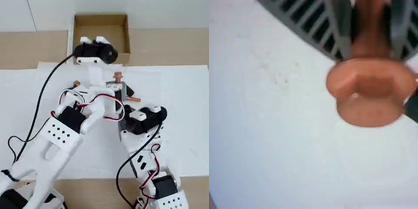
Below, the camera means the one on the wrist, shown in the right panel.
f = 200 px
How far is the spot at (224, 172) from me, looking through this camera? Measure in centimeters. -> around 23.3 centimeters
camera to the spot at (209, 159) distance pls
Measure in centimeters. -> around 23.4 centimeters
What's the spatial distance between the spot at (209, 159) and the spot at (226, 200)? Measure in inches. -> around 2.0 inches
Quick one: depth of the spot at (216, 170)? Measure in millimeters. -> around 232 millimeters
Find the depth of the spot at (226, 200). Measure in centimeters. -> around 22.4 centimeters
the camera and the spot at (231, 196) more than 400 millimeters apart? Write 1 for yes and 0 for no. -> 0
